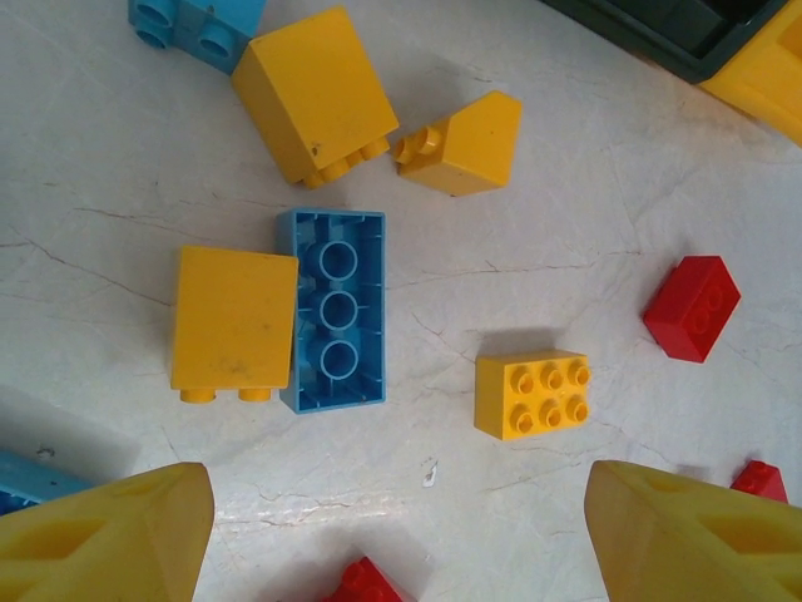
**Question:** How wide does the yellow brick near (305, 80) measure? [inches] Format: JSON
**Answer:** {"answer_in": 1.6}

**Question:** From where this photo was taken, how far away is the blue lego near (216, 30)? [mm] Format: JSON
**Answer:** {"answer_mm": 130}

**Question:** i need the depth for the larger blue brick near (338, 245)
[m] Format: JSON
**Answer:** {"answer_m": 0.160}

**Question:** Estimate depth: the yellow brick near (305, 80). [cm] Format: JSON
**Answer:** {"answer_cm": 13.9}

